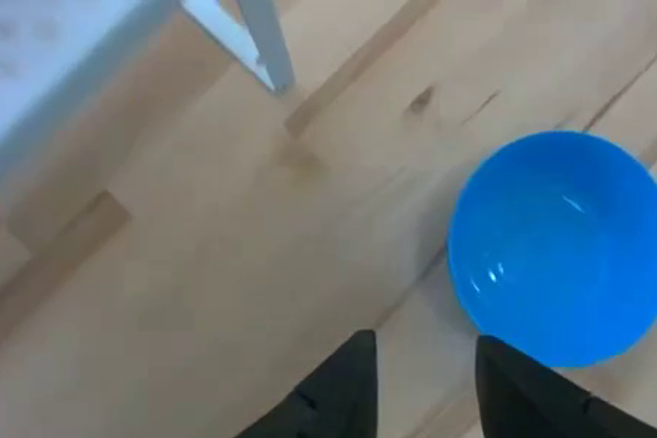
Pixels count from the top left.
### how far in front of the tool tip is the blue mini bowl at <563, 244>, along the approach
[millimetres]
173 millimetres

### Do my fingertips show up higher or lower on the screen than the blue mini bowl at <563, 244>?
lower

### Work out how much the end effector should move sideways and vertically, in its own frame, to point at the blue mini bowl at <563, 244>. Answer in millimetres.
92 millimetres right; 26 millimetres down

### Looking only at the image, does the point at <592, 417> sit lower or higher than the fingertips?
lower

